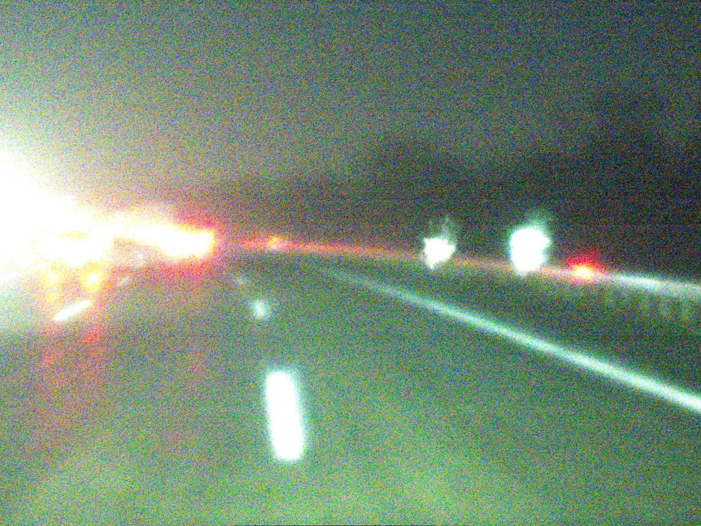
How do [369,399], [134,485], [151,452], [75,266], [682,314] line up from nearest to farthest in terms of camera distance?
[134,485] < [151,452] < [369,399] < [682,314] < [75,266]

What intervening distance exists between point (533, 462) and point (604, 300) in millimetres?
22889

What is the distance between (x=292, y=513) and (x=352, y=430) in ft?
11.8

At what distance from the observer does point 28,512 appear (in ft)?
27.4

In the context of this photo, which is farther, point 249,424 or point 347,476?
point 249,424

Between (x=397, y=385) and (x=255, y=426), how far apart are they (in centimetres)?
333

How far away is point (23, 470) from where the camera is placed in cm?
968

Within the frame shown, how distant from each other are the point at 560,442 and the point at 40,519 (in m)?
4.45

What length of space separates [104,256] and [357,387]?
131 ft

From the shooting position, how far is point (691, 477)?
958 centimetres

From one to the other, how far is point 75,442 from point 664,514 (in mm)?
4648

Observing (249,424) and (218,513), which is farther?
(249,424)

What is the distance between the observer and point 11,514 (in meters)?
8.42

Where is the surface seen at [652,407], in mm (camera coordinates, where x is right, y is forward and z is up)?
(2673, 13333, -1276)

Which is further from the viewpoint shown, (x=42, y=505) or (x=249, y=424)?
(x=249, y=424)

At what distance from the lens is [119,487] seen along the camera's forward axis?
921 centimetres

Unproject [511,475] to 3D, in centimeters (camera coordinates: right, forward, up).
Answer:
(104, 967, -136)

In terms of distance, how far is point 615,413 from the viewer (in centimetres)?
1335

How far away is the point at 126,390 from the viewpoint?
1430cm

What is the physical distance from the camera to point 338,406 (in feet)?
43.3

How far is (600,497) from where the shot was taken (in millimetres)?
8939

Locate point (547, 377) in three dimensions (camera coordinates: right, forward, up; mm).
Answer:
(2165, 16487, -1245)

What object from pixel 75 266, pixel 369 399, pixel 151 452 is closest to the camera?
pixel 151 452
